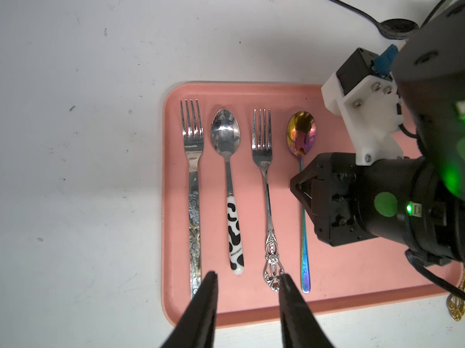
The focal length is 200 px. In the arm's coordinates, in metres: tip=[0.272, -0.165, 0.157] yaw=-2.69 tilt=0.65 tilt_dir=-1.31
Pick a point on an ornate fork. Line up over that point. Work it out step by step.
Ornate fork: at (261, 151)
Spot straight below the gripper: (233, 237)
Offset right in the picture ≈ 0.037 m
Offset up in the picture ≈ 0.099 m
Picture right, in the arm's axes = (cos(yaw), sin(yaw)) = (cos(-2.69), sin(-2.69)) = (-0.900, -0.436)
Picture up, in the arm's axes = (-sin(yaw), cos(yaw)) = (0.436, -0.900)
Move = offset right × picture right + offset up × picture up = 0.037 × (-0.900, -0.436) + 0.099 × (0.436, -0.900) = (0.010, -0.105) m
New position = tip + move = (0.272, -0.165) + (0.010, -0.105) = (0.282, -0.270) m
Distance to move = √(0.010² + (-0.105)²) = 0.105 m
Already lined up (within 0.02 m)? 0.105 ≥ 0.02, so no
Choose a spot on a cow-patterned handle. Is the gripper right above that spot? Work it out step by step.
Cow-patterned handle: at (234, 232)
Spot straight below the gripper: (233, 237)
Offset right in the picture ≈ 0.001 m
Offset up in the picture ≈ 0.005 m
Picture right, in the arm's axes = (cos(yaw), sin(yaw)) = (cos(-2.69), sin(-2.69)) = (-0.900, -0.436)
Picture up, in the arm's axes = (-sin(yaw), cos(yaw)) = (0.436, -0.900)
Move = offset right × picture right + offset up × picture up = 0.001 × (-0.900, -0.436) + 0.005 × (0.436, -0.900) = (0.001, -0.005) m
New position = tip + move = (0.272, -0.165) + (0.001, -0.005) = (0.273, -0.170) m
Distance to move = √(0.001² + (-0.005)²) = 0.005 m
Lined up (within 0.02 m)? 0.005 < 0.02, so yes
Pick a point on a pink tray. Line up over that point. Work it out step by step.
Pink tray: at (352, 271)
Spot straight below the gripper: (233, 237)
Offset right in the picture ≈ 0.152 m
Offset up in the picture ≈ -0.046 m
Picture right, in the arm's axes = (cos(yaw), sin(yaw)) = (cos(-2.69), sin(-2.69)) = (-0.900, -0.436)
Picture up, in the arm's axes = (-sin(yaw), cos(yaw)) = (0.436, -0.900)
Move = offset right × picture right + offset up × picture up = 0.152 × (-0.900, -0.436) + (-0.046) × (0.436, -0.900) = (-0.157, -0.025) m
New position = tip + move = (0.272, -0.165) + (-0.157, -0.025) = (0.115, -0.190) m
Distance to move = √((-0.157)² + (-0.025)²) = 0.159 m
Already lined up (within 0.02 m)? 0.159 ≥ 0.02, so no
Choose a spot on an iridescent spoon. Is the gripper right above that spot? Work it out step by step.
Iridescent spoon: at (301, 132)
Spot straight below the gripper: (233, 237)
Offset right in the picture ≈ 0.082 m
Offset up in the picture ≈ 0.116 m
Picture right, in the arm's axes = (cos(yaw), sin(yaw)) = (cos(-2.69), sin(-2.69)) = (-0.900, -0.436)
Picture up, in the arm's axes = (-sin(yaw), cos(yaw)) = (0.436, -0.900)
Move = offset right × picture right + offset up × picture up = 0.082 × (-0.900, -0.436) + 0.116 × (0.436, -0.900) = (-0.023, -0.140) m
New position = tip + move = (0.272, -0.165) + (-0.023, -0.140) = (0.249, -0.305) m
Distance to move = √((-0.023)² + (-0.140)²) = 0.142 m
Lined up (within 0.02 m)? 0.142 ≥ 0.02, so no
